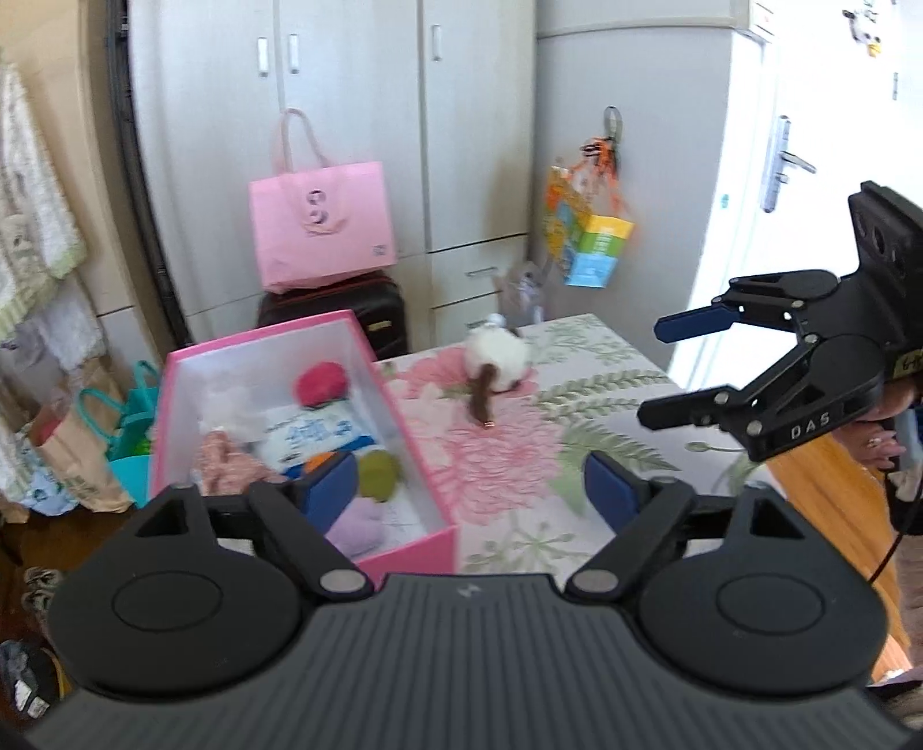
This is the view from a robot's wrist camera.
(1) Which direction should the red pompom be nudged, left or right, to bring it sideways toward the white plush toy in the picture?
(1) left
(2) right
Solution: (2)
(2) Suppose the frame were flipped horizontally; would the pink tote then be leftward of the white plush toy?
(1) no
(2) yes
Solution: (1)
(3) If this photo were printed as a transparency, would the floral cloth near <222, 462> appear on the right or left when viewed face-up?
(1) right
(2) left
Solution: (2)
